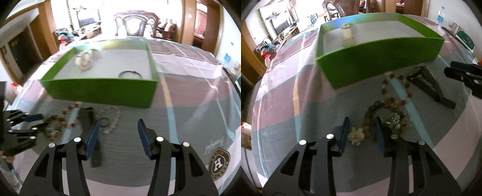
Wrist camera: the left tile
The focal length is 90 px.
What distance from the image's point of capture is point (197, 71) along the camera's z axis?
10.06 inches

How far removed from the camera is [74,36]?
2.256 meters

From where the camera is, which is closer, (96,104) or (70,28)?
(96,104)

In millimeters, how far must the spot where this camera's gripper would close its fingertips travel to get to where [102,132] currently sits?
54

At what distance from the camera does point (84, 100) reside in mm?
202

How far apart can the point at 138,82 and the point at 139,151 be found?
0.371 feet

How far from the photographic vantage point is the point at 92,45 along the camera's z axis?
288 mm

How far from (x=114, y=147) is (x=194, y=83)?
288mm

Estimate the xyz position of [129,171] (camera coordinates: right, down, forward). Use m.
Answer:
(0.017, 0.118, 0.114)

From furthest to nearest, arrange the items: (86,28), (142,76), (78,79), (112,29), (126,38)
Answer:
1. (112,29)
2. (86,28)
3. (126,38)
4. (142,76)
5. (78,79)

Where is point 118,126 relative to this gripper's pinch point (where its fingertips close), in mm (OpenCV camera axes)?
(-2, 16, 38)

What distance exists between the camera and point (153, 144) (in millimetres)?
71

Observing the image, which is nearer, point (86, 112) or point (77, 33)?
point (86, 112)

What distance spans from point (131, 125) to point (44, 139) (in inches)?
8.16

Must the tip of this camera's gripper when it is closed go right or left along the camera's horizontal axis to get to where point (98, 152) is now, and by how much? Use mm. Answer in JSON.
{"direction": "left", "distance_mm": 35}

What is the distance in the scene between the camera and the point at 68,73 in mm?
290

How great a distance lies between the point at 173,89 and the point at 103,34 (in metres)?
4.332

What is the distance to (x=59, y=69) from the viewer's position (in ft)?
0.804

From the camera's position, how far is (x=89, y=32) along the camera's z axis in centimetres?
299.4

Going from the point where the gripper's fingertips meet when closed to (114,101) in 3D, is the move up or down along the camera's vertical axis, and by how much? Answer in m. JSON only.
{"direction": "up", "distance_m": 0.029}

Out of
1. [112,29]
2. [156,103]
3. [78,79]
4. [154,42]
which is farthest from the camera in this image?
[112,29]

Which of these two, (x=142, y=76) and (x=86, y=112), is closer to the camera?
(x=86, y=112)

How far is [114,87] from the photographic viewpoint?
0.500 ft

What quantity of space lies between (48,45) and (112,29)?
298.6 cm

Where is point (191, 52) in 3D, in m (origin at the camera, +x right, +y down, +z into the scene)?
(0.422, -0.268, 0.369)

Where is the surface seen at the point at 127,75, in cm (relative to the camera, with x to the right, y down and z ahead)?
(2.1, -6.3, 25.0)

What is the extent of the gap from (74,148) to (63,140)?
0.131 metres
